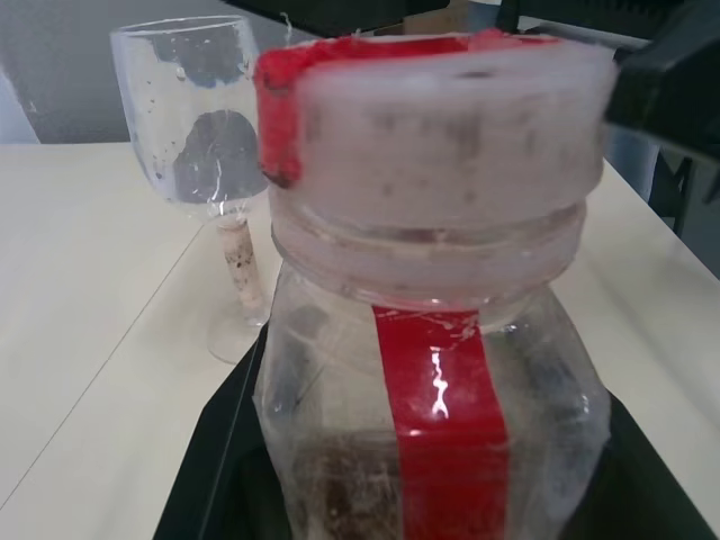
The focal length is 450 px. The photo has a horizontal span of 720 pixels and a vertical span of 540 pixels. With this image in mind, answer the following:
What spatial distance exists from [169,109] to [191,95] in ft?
0.04

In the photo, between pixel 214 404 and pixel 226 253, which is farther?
pixel 226 253

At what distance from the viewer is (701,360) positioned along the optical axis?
0.851 ft

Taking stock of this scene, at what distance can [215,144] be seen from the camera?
20.5cm

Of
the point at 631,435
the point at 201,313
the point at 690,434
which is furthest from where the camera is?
the point at 201,313

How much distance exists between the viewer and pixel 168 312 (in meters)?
0.33

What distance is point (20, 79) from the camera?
25.66 inches

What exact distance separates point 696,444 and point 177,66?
29.8 centimetres

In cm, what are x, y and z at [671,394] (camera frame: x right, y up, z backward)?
(17.1, -6.8, -24.4)

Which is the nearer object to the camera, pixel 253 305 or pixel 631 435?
pixel 631 435

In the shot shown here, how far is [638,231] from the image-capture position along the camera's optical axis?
0.37m

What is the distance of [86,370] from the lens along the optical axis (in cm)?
28.6

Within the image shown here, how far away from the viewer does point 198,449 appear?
6.1 cm

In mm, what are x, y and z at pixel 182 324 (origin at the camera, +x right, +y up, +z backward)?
(-127, -38, -315)

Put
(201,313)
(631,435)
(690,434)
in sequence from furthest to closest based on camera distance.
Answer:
(201,313) > (690,434) > (631,435)

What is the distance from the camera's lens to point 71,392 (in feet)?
0.89

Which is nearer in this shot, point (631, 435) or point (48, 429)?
point (631, 435)

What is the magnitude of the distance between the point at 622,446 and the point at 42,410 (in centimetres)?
30.8

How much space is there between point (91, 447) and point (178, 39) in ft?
0.69

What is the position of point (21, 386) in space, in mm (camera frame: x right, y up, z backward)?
(-215, -73, -279)

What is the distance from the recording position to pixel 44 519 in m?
0.21

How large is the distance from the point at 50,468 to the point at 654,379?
333 millimetres

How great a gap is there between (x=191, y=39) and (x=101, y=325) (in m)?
0.23
